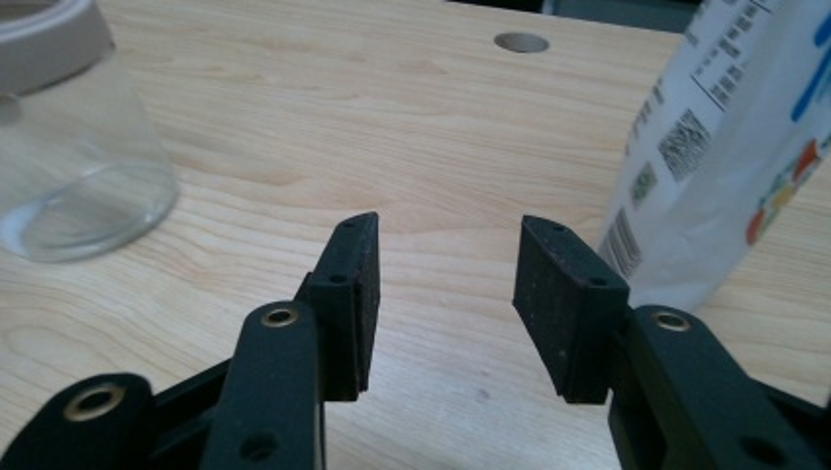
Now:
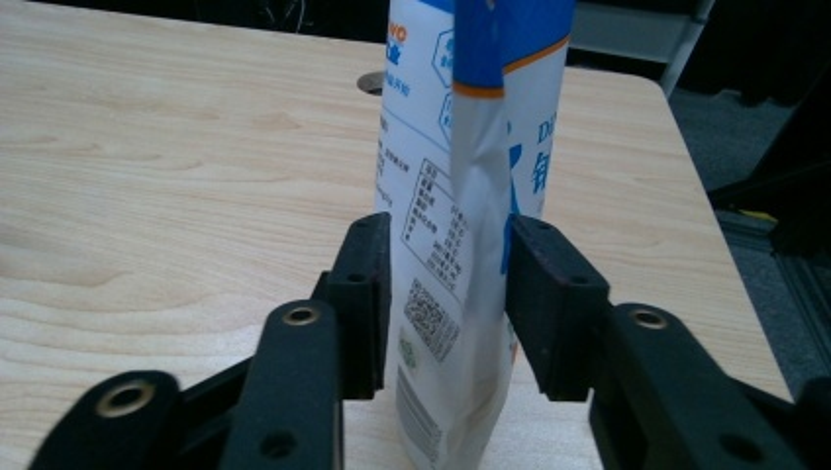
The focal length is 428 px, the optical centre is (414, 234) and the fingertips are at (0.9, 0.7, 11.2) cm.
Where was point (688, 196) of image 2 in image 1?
out of view
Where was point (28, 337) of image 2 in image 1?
[230, 220]
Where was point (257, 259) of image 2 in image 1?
[428, 176]
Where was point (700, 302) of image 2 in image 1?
out of view
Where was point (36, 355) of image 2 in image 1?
[239, 234]
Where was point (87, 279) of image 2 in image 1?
[272, 179]
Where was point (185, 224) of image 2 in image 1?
[353, 143]
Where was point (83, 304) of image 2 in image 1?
[273, 198]
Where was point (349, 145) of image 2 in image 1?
[498, 91]
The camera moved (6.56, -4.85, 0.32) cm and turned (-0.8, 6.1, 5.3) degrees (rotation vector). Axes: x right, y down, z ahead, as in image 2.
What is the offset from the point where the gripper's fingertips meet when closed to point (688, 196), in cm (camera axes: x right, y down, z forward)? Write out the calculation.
Same point in image 1: out of view, so can't triangulate
Depth ≈ 28.2 cm
Right of the camera ≈ 18.3 cm
Down from the camera ≈ -2.5 cm
Offset = (right, down, depth) - fingertips = (18.3, -2.5, 28.2) - (0.9, 0.7, 11.2) = (17.4, -3.2, 17.0) cm
Between the fingers? no
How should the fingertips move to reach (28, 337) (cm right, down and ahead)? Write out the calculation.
Same point in image 1: (230, 220)
Lens distortion: small
Without the rotation = (230, 220) rotated by (0.8, -6.1, -5.3) degrees = (172, 233)
Shift in x = 172 - 28 = 144 px
Pixels from centre = 172 - 414 = -242 px
Depth = (focal length * move right - pixels from centre * move ahead) / shift = (428 * 6.56 - (-242) * 0.32) / 144 = (2807.68 - (-77.44)) / 144 = 2885.12 / 144 = 20.0 cm
Right of the camera ≈ -18.2 cm
Down from the camera ≈ 4.9 cm
Offset = (right, down, depth) - fingertips = (-18.2, 4.9, 20.0) - (0.9, 0.7, 11.2) = (-19.1, 4.2, 8.8) cm
Between the fingers? no
